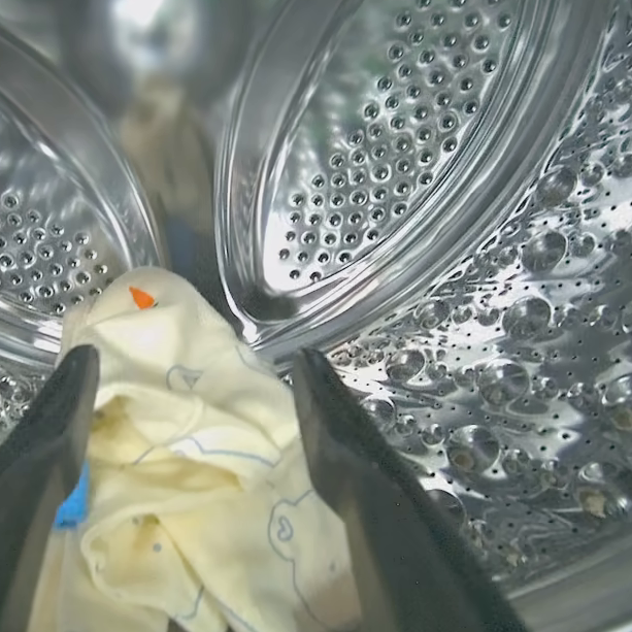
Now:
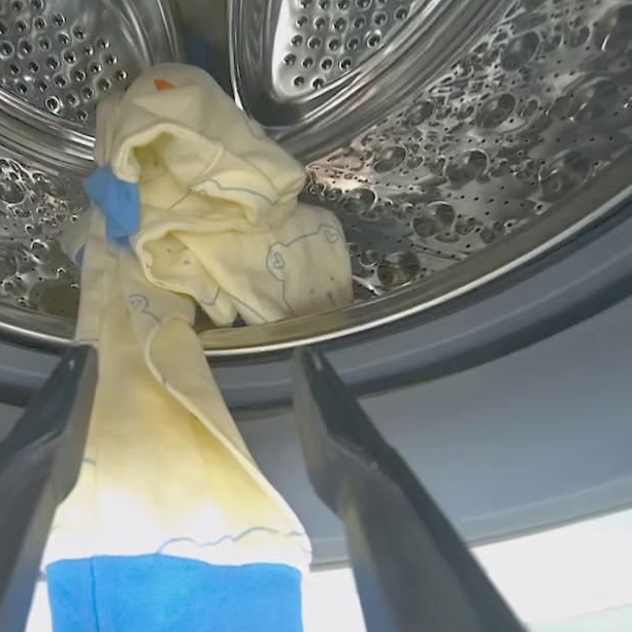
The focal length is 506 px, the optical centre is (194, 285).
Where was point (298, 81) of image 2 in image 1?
[293, 274]
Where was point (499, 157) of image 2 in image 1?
[542, 375]
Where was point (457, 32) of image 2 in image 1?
[465, 228]
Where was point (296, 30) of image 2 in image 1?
[288, 226]
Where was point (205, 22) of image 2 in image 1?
[191, 213]
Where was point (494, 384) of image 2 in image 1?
out of view
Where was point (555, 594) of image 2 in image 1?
out of view
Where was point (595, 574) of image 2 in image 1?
out of view
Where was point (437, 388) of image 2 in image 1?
out of view
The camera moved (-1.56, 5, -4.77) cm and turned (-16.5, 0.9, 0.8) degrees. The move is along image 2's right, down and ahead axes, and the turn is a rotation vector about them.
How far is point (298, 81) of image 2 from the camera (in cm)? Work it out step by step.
In image 1: (293, 274)
Lens distortion: small
Without the rotation = (293, 274) rotated by (16.5, -0.9, -0.8) degrees = (288, 122)
Shift in y = 122 - 81 = 41 px
Pixels from centre = 122 - 285 = -163 px
Depth = (focal length × move down - pixels from centre × move ahead) / shift = (506 × 5 - (-163) × (-4.77)) / 41 = (2530 - 777.51) / 41 = 1752.49 / 41 = 42.7 cm
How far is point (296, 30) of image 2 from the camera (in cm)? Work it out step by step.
In image 1: (288, 226)
Lens distortion: small
Without the rotation = (288, 226) rotated by (16.5, -0.9, -0.8) degrees = (285, 68)
Shift in y = 68 - 30 = 38 px
Pixels from centre = 68 - 285 = -217 px
Depth = (focal length × move down - pixels from centre × move ahead) / shift = (506 × 5 - (-217) × (-4.77)) / 38 = (2530 - 1035.09) / 38 = 1494.91 / 38 = 39.3 cm
